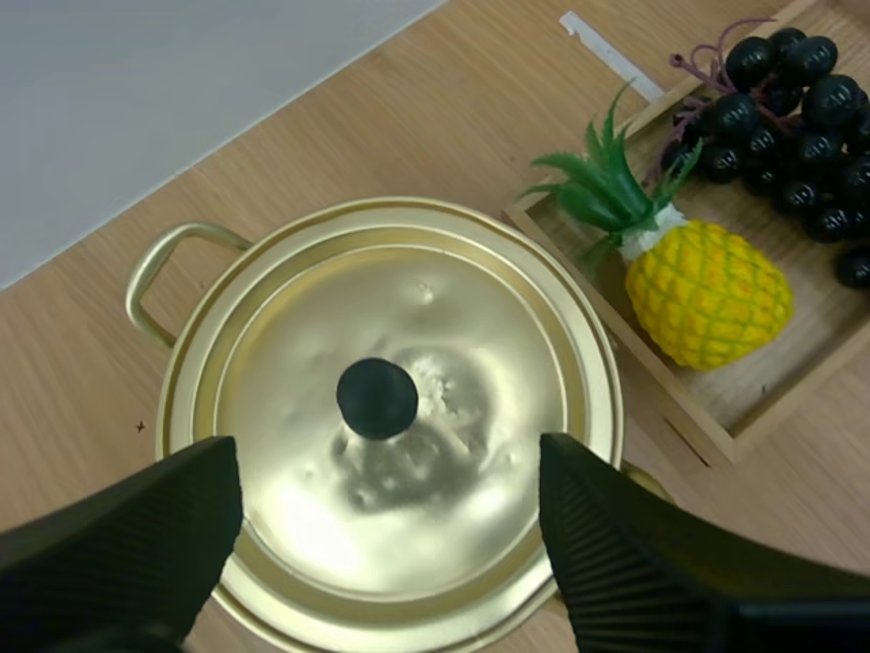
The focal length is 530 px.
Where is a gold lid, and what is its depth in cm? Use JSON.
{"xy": [476, 342], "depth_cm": 20.2}
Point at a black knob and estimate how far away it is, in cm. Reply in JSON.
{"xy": [377, 397], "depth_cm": 16.9}
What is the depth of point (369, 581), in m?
0.181
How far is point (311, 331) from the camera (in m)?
0.206
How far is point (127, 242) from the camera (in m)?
0.300
